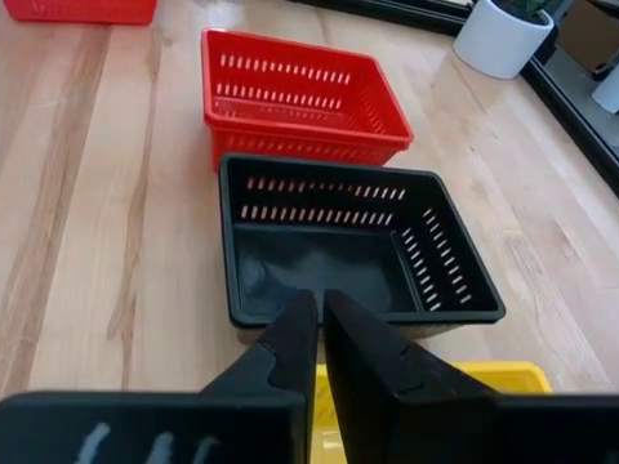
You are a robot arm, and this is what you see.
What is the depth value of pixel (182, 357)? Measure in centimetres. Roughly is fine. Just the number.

22

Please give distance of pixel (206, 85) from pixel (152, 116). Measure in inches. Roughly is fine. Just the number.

3

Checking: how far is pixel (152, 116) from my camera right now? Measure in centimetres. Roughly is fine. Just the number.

33

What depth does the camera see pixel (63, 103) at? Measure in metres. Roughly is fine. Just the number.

0.31

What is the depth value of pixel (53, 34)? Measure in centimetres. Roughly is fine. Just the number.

36

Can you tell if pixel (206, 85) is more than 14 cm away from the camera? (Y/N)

Y

